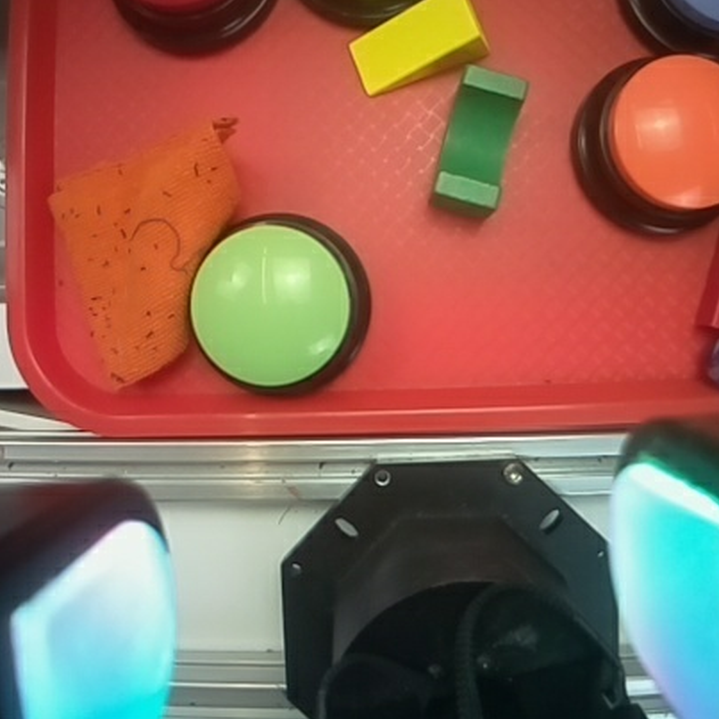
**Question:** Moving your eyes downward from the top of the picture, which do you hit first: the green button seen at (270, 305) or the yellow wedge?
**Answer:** the yellow wedge

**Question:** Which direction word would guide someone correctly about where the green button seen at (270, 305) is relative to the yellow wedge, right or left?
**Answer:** left

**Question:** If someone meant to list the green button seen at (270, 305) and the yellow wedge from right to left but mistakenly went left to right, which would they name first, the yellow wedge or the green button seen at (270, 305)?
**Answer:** the green button

